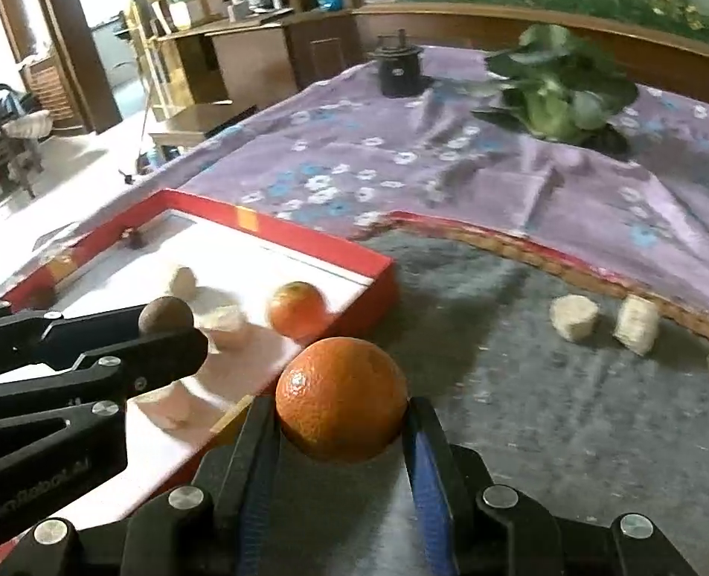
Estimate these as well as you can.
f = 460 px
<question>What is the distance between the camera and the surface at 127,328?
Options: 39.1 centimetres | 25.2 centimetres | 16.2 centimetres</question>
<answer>16.2 centimetres</answer>
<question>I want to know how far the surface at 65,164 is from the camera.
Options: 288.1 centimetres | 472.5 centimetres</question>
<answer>288.1 centimetres</answer>
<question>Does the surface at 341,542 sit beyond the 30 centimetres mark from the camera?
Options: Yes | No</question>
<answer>No</answer>
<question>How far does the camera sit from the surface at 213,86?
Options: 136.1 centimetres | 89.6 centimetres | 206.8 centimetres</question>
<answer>206.8 centimetres</answer>
